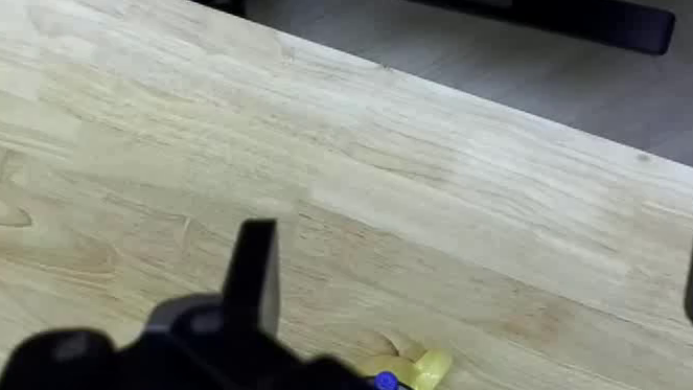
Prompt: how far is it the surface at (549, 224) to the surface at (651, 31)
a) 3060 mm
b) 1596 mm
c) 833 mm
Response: c)

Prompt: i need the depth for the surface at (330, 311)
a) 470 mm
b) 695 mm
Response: b)

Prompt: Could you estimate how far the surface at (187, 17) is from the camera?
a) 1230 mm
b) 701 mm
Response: b)

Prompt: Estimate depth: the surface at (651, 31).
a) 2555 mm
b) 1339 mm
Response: b)

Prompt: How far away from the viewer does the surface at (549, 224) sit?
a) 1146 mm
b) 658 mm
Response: b)

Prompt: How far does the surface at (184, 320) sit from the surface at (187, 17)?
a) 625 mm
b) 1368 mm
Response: a)

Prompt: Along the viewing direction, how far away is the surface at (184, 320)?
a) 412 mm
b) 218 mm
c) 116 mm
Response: c)

